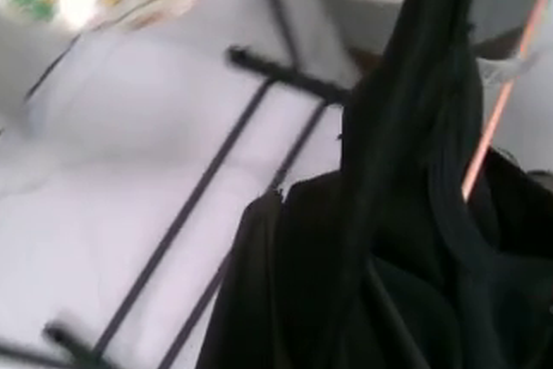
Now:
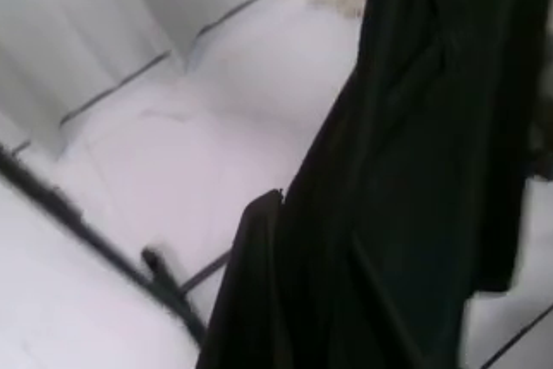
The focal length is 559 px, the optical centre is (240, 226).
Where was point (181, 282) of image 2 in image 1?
[91, 346]
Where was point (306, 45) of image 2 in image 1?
[131, 75]
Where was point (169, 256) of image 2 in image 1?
[73, 323]
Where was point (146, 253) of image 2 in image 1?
[49, 330]
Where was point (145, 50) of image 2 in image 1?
out of view
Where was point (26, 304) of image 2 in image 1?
out of view
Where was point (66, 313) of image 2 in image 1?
out of view
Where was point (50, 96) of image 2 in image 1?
out of view
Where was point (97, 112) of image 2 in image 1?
out of view
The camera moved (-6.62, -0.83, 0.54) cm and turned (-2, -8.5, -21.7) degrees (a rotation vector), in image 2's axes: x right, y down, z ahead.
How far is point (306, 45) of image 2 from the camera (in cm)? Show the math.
In image 1: (131, 75)
Lens distortion: small
Without the rotation = (131, 75) rotated by (2, 8.5, 21.7) degrees = (279, 42)
Disparity in x = 279 - 306 = -27 px
Pixels from centre = 279 - 240 = 39 px
Depth = (focal length * move right - pixels from centre * move ahead) / disparity = (559 * (-6.62) - 39 * 0.54) / (-27) = (-3700.58 - 21.06) / (-27) = -3721.64 / (-27) = 137.8 cm
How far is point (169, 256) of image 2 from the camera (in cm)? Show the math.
In image 1: (73, 323)
Lens distortion: small
Without the rotation = (73, 323) rotated by (2, 8.5, 21.7) degrees = (139, 250)
Disparity in x = 139 - 169 = -30 px
Pixels from centre = 139 - 240 = -101 px
Depth = (focal length * move right - pixels from centre * move ahead) / disparity = (559 * (-6.62) - (-101) * 0.54) / (-30) = (-3700.58 - (-54.54)) / (-30) = -3646.04 / (-30) = 121.5 cm
